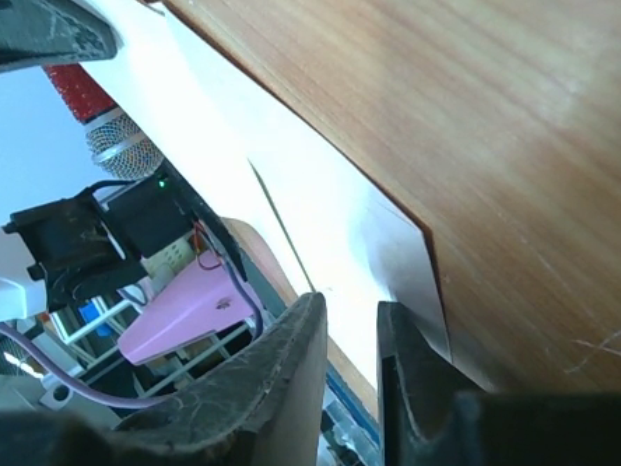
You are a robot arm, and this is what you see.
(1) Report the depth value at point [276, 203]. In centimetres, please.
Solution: 19.1
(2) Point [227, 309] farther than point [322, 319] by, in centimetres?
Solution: 83.6
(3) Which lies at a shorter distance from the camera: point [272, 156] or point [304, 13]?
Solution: point [304, 13]
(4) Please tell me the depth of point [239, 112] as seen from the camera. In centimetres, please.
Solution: 16.2
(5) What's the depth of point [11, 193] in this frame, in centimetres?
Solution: 82.9
